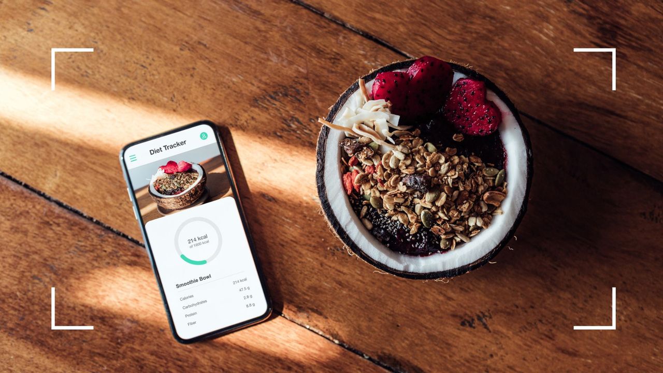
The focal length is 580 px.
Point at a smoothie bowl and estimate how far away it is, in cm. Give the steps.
Pixel: (423, 169)
Endpoints: (389, 65), (459, 274)
Apparent size = sqrt((459 - 389)^2 + (274 - 65)^2) = 220 px
Physical size ≈ 13.3 cm
Depth = focal length * physical size / apparent size = 580 * 13.3 / 220 = 35.1 cm
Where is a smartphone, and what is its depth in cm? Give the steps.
Pixel: (196, 232)
Endpoints: (163, 132), (225, 332)
Apparent size = sqrt((225 - 163)^2 + (332 - 132)^2) = 209 px
Physical size ≈ 15.2 cm
Depth = focal length * physical size / apparent size = 580 * 15.2 / 209 = 42.2 cm
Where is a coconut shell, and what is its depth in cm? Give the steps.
Pixel: (341, 230)
Endpoints: (315, 172), (530, 184)
Apparent size = sqrt((530 - 315)^2 + (184 - 172)^2) = 215 px
Physical size ≈ 13.0 cm
Depth = focal length * physical size / apparent size = 580 * 13.0 / 215 = 35.1 cm
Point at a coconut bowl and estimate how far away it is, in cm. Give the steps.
Pixel: (437, 260)
Endpoints: (321, 206), (530, 181)
Apparent size = sqrt((530 - 321)^2 + (206 - 181)^2) = 210 px
Physical size ≈ 12.7 cm
Depth = focal length * physical size / apparent size = 580 * 12.7 / 210 = 35.1 cm
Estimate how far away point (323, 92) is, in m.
0.421
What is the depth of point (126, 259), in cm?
42.5
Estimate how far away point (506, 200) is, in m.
0.343
